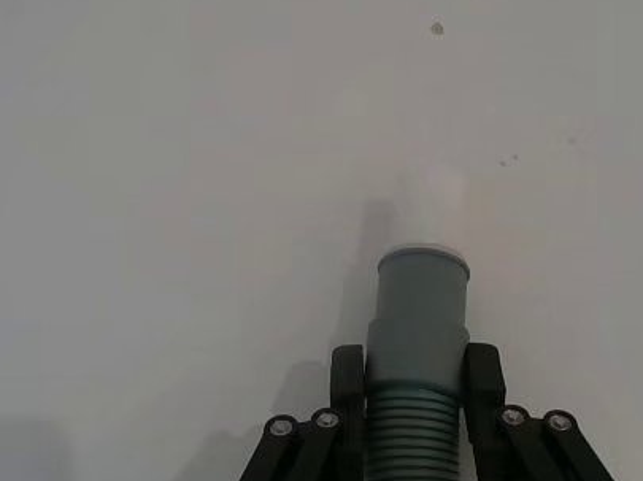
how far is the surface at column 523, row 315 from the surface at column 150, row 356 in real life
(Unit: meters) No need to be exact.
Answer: 0.11 m
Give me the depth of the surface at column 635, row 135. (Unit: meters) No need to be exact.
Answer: 0.21 m
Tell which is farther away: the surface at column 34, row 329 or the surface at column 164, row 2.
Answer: the surface at column 164, row 2
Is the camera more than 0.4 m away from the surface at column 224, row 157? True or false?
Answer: false
